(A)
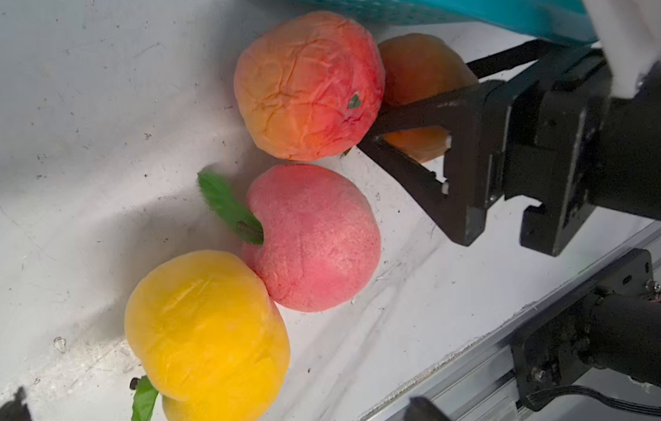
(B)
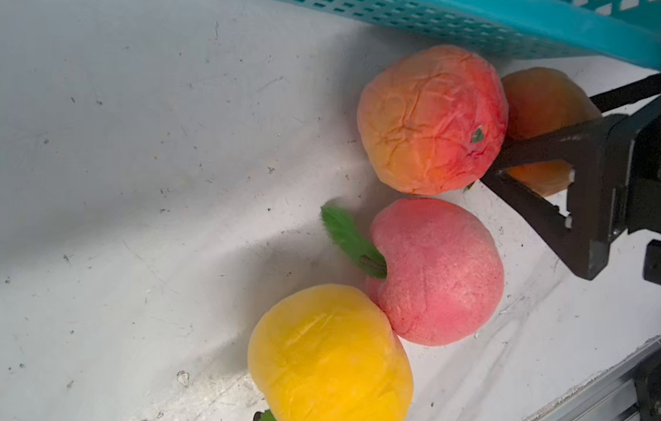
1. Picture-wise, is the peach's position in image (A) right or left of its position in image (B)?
left
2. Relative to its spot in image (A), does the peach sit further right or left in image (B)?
right
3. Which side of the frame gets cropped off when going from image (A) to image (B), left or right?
right
